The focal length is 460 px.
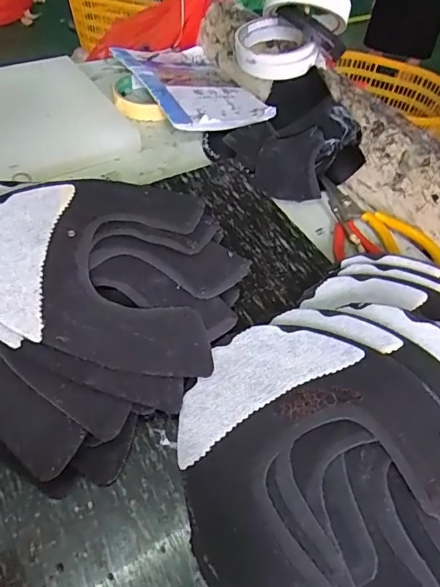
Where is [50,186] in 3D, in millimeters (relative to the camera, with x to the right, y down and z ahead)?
(-131, -82, 356)

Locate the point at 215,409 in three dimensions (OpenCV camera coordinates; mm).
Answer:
(-3, 76, 305)

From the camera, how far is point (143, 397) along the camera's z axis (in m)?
0.296

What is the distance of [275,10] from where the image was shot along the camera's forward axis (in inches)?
19.62

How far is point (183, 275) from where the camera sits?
0.345 metres

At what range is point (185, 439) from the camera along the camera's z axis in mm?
294

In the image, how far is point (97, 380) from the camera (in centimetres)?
28.9

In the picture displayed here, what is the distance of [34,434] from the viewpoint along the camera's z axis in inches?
10.50

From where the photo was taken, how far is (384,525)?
0.254 m

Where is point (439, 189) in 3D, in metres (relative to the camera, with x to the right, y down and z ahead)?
(0.201, -0.096, 0.423)

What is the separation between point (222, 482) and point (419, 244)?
312 millimetres

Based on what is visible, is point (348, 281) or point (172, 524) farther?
point (348, 281)

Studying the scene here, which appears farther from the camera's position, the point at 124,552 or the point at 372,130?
the point at 372,130

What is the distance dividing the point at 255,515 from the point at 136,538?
6.8 centimetres

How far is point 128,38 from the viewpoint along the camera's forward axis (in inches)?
26.77

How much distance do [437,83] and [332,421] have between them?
5.901ft

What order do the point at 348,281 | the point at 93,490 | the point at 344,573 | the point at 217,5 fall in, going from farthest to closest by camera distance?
the point at 217,5, the point at 348,281, the point at 93,490, the point at 344,573

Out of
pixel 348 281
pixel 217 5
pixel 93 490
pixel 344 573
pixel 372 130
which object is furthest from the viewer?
pixel 217 5

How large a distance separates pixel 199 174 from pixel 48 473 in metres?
0.311

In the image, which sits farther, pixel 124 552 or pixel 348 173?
pixel 348 173

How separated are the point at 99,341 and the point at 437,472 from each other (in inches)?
8.61

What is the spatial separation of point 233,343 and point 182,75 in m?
0.408

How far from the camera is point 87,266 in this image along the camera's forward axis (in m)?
0.326
